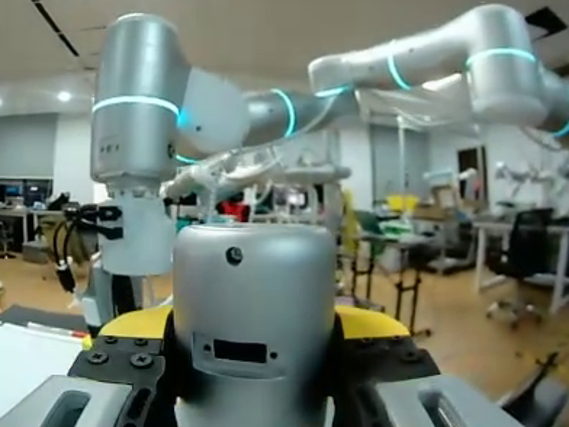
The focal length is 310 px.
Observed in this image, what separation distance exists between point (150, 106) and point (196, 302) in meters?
0.256

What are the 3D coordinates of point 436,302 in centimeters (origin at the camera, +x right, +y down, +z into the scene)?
(145.8, 88.8, 262.9)

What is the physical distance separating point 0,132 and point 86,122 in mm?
1896

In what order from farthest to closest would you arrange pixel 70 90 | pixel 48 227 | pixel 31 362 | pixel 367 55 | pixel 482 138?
pixel 482 138 > pixel 70 90 > pixel 48 227 > pixel 367 55 > pixel 31 362

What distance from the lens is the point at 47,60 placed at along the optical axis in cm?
249.1

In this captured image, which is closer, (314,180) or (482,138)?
(314,180)

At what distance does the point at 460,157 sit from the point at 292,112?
5.482 meters

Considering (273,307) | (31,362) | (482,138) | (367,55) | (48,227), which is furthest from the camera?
(482,138)

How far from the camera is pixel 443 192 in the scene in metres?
3.811

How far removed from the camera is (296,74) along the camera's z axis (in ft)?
12.084

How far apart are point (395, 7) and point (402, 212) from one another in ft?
10.022

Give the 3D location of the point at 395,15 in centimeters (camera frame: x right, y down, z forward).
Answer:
(104.0, -172.3, 220.4)

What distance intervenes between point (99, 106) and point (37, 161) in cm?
527.9

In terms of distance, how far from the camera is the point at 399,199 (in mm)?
4579

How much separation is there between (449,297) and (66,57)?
4958mm

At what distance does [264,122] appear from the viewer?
1.676ft

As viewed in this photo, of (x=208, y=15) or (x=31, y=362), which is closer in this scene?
(x=31, y=362)

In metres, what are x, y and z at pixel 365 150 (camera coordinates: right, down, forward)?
(1.258, -0.953, 4.590)

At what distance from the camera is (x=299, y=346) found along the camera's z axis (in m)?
0.077

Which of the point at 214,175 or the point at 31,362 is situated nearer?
the point at 31,362

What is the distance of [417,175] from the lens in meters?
4.614

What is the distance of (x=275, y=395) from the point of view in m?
0.075

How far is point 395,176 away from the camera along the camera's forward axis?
15.167 ft
